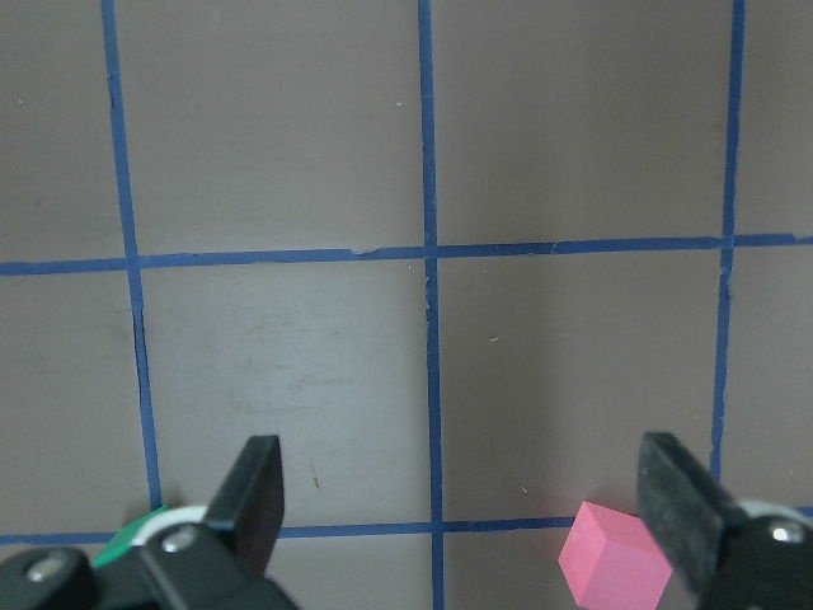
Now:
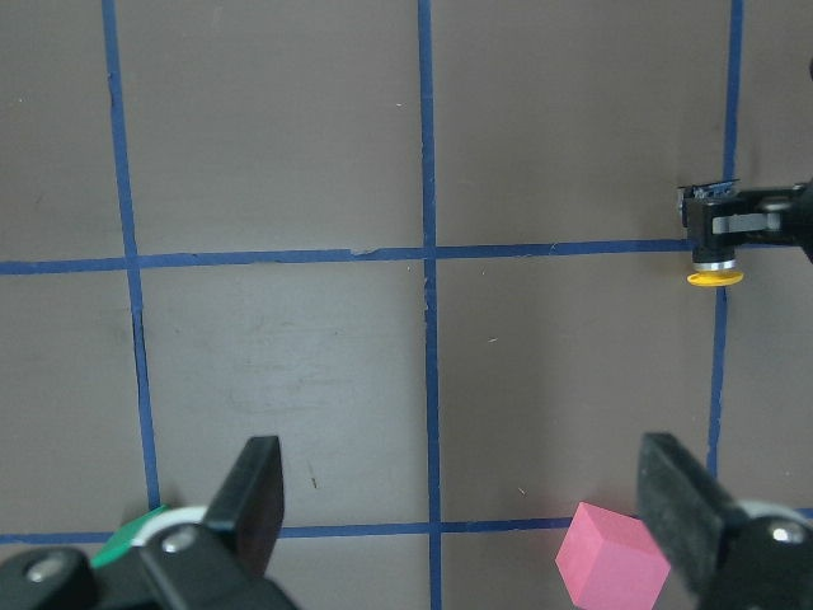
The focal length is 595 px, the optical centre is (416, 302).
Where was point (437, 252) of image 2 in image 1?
[438, 251]
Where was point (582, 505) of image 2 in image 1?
[584, 504]
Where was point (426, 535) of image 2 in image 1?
[428, 535]
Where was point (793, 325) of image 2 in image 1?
[795, 324]
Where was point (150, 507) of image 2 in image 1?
[152, 507]
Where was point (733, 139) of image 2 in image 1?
[735, 137]
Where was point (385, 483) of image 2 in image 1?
[387, 483]
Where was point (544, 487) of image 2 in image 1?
[546, 486]
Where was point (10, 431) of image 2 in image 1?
[12, 431]
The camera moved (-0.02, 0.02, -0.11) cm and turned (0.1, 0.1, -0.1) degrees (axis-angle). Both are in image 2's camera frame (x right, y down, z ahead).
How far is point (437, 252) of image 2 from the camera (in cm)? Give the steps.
In image 1: (438, 251)
Lens distortion: small
Without the rotation = (438, 251) rotated by (-0.1, -0.1, 0.1) degrees = (437, 252)
Disparity in x = 437 - 437 = 0 px, too small to triangulate
Depth: about 47.5 cm
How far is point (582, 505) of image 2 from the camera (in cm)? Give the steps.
In image 1: (584, 504)
Lens distortion: small
Without the rotation = (584, 504) rotated by (-0.1, -0.1, 0.1) degrees = (583, 505)
Disparity in x = 583 - 582 = 1 px, too small to triangulate
Depth: about 50.6 cm
